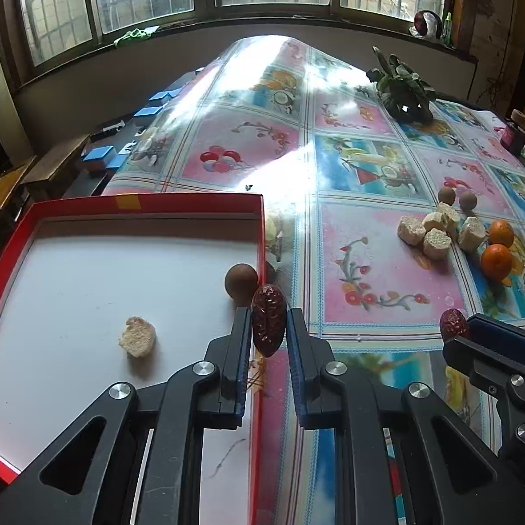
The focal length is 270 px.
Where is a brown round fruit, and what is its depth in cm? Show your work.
Location: (242, 277)
Opposite edges: (233, 299), (249, 265)
Size in pixels = sqrt((249 - 233)**2 + (299 - 265)**2) = 38 px
Real size ~ 2.5 cm
Depth = focal length * real size / size in pixels = 270 * 2.5 / 38 = 17.8 cm
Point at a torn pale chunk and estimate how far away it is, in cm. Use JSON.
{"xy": [409, 231], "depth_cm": 22.1}
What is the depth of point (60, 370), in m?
0.148
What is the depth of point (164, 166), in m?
0.280
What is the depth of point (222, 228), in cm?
23.5
